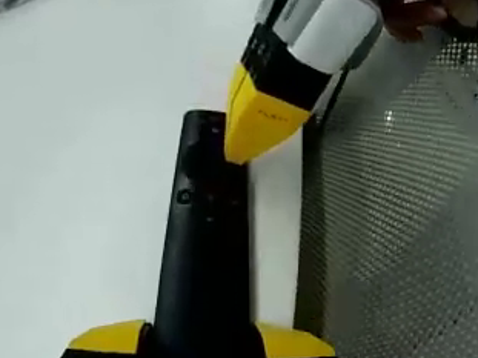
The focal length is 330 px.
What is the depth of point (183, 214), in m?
0.143
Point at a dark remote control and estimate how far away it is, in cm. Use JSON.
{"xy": [203, 323], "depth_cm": 10.9}
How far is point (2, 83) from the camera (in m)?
0.257
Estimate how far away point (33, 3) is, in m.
0.420
